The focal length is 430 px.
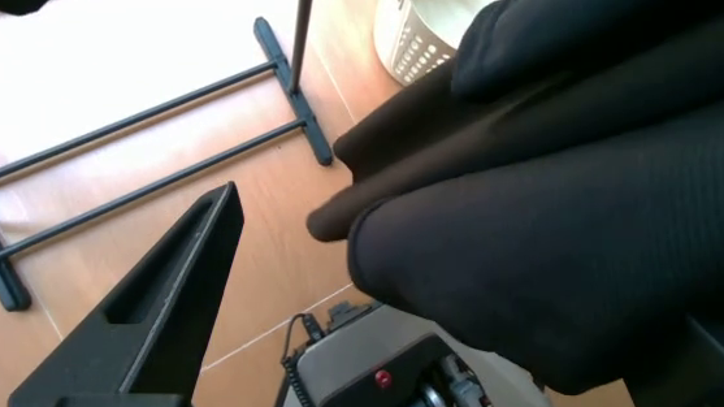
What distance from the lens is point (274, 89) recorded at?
108.6cm

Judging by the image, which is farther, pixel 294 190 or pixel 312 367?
pixel 294 190

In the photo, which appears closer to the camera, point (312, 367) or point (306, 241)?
point (312, 367)

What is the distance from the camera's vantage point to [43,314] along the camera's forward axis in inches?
37.37

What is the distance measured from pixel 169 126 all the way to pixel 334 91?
1.365 ft

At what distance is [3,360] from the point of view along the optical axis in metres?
0.928

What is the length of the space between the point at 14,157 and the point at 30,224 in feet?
0.494

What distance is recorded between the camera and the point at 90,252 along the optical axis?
976 millimetres

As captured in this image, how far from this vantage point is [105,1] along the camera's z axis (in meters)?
0.996

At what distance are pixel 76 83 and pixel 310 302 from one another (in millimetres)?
749

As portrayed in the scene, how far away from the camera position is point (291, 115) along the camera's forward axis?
3.587 ft

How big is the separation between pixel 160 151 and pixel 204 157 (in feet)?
0.329

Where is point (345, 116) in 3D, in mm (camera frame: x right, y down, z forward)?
(-44, -229, 1127)

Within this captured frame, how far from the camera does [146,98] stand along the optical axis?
1.014 m

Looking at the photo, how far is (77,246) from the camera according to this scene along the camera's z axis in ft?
3.185

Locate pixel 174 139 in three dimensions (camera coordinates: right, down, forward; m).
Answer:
(-0.449, -0.152, 1.026)

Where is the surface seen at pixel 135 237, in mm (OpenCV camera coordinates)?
(-531, 80, 998)

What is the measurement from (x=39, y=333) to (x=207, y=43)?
2.534ft

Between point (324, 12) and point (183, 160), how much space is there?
1.722ft

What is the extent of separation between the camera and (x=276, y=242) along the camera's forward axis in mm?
1071
